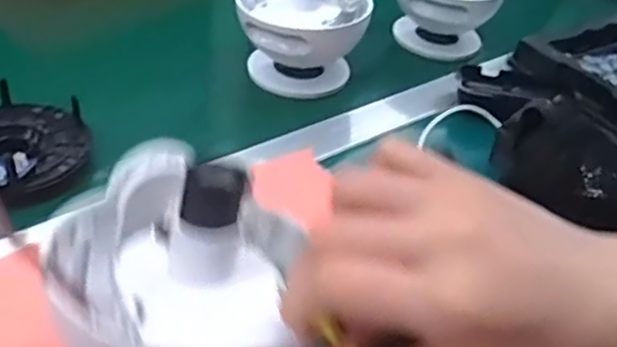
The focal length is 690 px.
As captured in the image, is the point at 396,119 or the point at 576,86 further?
the point at 396,119

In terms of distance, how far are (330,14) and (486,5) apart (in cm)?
16.7

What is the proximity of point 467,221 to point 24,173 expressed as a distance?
336 millimetres

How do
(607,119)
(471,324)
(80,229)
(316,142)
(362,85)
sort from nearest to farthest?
1. (471,324)
2. (80,229)
3. (607,119)
4. (316,142)
5. (362,85)

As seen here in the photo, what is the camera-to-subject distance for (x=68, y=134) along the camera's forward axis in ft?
1.70

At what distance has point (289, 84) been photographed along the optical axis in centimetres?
63.4

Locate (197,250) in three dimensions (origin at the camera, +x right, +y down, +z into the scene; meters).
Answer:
(-0.043, 0.030, 0.277)

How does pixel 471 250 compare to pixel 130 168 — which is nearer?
pixel 471 250

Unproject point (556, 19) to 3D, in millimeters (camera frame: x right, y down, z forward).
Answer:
(369, -229, 994)

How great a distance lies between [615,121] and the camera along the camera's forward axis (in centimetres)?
61.7

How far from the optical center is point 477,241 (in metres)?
0.23

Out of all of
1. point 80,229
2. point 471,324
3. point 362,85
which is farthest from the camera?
point 362,85

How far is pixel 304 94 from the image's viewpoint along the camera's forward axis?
63.4cm

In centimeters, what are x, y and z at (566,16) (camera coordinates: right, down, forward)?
(37.8, -23.0, 97.9)

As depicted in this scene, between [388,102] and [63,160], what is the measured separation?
0.35 m

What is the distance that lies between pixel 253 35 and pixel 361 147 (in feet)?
0.49

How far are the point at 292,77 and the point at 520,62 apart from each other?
240mm

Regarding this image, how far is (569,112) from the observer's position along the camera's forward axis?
2.055ft

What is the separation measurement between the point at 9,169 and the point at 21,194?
0.02 m

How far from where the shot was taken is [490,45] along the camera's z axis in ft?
3.71

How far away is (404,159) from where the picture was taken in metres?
0.27

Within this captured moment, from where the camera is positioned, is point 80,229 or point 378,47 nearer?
point 80,229

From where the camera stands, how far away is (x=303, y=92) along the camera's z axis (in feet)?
2.08
